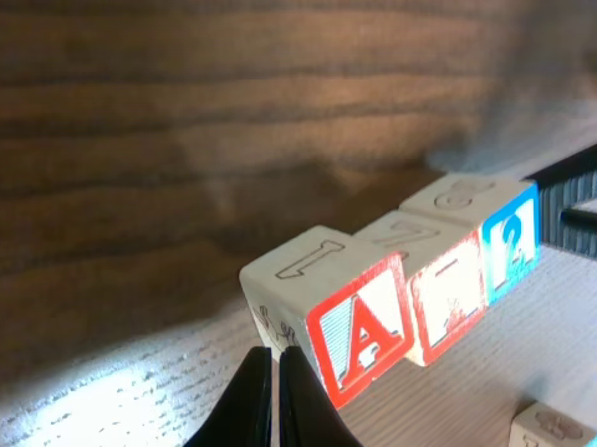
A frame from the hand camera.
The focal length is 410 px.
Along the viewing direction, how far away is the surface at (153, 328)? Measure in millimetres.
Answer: roughly 97 mm
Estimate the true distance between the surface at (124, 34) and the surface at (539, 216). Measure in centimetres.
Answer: roughly 13.1 cm
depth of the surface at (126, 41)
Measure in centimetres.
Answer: roughly 8.1 cm
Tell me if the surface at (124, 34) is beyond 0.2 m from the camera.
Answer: no
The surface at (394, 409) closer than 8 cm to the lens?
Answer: no
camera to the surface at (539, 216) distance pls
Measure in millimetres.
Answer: roughly 135 mm
